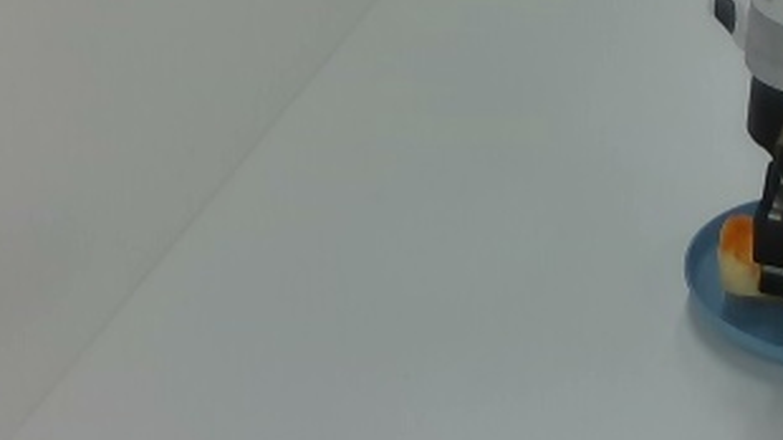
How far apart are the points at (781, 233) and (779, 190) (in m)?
0.030
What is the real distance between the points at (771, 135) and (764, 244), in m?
0.075
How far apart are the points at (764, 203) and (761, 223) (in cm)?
4.5
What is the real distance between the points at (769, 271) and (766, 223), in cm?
7.3
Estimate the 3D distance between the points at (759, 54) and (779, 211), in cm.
10.7
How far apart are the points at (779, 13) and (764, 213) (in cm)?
13.7
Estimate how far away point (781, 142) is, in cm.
101.0
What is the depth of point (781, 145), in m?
1.011
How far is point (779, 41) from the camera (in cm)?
96.2
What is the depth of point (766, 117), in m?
1.008
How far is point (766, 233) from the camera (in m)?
1.024
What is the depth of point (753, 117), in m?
1.022
